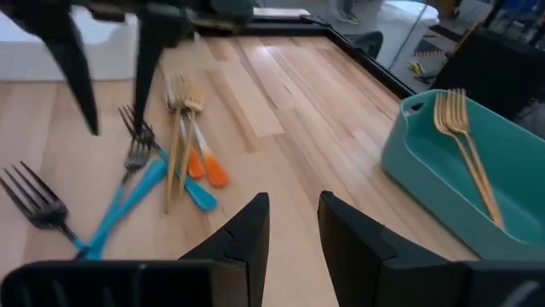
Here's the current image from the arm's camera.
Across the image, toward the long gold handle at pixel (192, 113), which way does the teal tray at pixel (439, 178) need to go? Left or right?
Left.

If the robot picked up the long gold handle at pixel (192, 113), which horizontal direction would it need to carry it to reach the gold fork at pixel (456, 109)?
Right.

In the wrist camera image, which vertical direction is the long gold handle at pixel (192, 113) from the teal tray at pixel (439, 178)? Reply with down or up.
Up.

